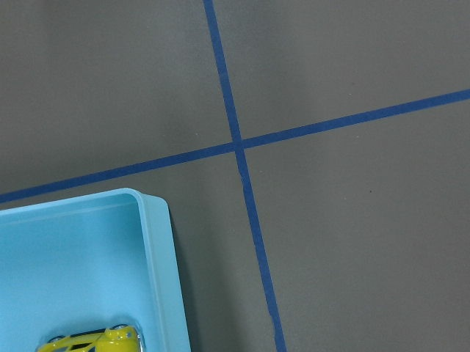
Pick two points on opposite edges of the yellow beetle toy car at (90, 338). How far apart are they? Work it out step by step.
Physical span ≈ 9.9 cm
Edge pixels: (53, 338), (141, 338)
Span in pixels = 141 - 53 = 88 px
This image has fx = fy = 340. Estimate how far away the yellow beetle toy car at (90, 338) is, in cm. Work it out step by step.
Depth = focal length * physical span / span in pixels = 340 * 9.9 / 88 = 38.2 cm
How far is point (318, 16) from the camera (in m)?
0.379
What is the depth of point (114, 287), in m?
0.375
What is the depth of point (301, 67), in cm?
37.7
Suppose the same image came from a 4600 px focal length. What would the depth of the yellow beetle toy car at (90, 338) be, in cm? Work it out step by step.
Depth = focal length * physical span / span in pixels = 4600 * 9.9 / 88 = 517.5 cm
